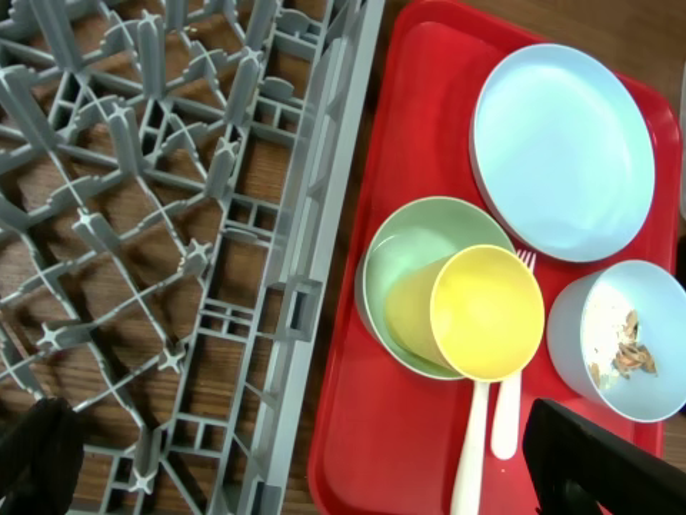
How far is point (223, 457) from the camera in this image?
275 mm

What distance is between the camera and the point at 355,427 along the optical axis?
0.325 meters

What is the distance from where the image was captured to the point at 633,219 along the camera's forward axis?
0.417m

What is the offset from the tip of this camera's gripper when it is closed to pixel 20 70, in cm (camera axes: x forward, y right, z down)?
(10.2, -13.7, -11.9)

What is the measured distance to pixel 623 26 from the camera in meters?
0.472

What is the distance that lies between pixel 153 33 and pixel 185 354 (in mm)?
182

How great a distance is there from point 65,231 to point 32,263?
0.089 feet

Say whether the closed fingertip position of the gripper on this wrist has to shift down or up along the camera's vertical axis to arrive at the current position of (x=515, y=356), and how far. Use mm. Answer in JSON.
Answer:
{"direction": "down", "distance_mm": 24}

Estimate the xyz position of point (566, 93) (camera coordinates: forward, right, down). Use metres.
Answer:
(0.427, 0.197, -0.145)

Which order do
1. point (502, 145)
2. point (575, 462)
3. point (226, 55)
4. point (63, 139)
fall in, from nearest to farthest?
point (575, 462)
point (63, 139)
point (226, 55)
point (502, 145)

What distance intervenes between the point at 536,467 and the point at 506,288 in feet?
0.704

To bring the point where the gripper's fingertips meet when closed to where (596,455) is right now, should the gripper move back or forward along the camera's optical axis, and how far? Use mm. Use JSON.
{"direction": "back", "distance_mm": 19}

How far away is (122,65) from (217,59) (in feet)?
0.213

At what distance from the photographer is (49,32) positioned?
0.234m

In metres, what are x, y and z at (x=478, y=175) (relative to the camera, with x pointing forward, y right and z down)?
(0.372, 0.104, -0.064)

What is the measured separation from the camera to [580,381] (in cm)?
36.8

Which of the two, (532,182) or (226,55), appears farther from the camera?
(532,182)

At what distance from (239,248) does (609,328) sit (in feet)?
1.032

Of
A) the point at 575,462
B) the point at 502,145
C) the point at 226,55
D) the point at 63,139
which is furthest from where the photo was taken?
the point at 502,145

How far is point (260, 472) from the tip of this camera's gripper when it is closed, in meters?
0.147

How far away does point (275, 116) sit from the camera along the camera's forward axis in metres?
0.318

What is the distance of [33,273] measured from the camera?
26.3 centimetres

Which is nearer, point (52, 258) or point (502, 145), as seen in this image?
point (52, 258)

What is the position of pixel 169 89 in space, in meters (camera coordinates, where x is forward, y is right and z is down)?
(0.293, -0.113, -0.110)

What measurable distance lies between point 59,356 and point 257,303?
12.3 cm

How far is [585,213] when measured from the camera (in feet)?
1.375
